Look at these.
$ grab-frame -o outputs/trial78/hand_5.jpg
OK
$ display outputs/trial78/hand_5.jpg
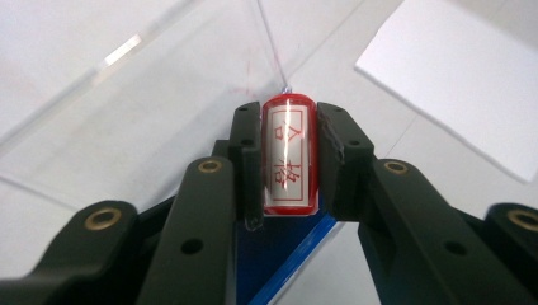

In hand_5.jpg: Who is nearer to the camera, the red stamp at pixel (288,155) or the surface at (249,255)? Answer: red stamp at pixel (288,155)
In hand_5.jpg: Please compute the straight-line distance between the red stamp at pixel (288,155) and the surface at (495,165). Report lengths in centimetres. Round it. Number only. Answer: 17
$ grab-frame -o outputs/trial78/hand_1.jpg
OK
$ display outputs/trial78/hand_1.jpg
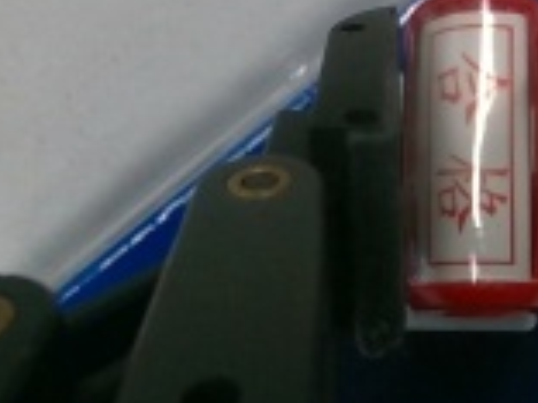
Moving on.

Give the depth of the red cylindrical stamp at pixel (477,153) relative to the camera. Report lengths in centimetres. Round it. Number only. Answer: 10
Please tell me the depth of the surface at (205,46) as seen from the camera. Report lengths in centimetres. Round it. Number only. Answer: 17
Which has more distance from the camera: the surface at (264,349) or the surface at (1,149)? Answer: surface at (1,149)
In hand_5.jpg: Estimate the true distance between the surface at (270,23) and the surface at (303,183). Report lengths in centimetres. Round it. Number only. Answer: 17
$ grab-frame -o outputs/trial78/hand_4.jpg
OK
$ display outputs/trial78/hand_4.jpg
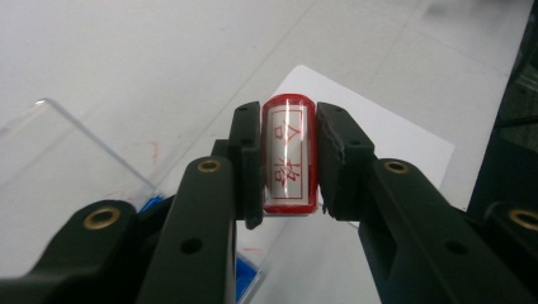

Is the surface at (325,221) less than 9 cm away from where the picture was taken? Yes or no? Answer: No.
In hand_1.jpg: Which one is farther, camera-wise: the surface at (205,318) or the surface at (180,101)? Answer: surface at (180,101)
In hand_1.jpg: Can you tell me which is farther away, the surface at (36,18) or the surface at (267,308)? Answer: surface at (36,18)
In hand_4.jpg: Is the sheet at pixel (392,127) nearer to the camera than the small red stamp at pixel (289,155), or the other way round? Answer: small red stamp
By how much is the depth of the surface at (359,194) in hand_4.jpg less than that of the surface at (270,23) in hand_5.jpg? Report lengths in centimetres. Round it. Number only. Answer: 14
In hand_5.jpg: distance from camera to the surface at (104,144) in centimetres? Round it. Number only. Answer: 20
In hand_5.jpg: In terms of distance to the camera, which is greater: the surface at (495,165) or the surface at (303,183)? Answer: surface at (495,165)
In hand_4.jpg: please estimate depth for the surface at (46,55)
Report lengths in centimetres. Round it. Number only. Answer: 24
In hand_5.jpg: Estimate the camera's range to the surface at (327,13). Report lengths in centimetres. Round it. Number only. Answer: 23
